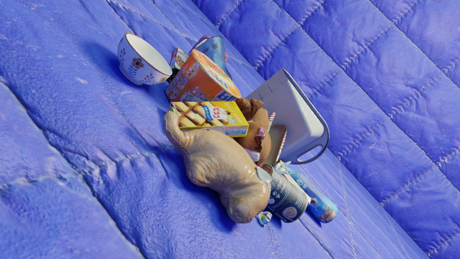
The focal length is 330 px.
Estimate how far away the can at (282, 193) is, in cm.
68.9
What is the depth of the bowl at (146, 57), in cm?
64.5
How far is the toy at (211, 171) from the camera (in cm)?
55.4
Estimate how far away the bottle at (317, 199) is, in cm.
91.1
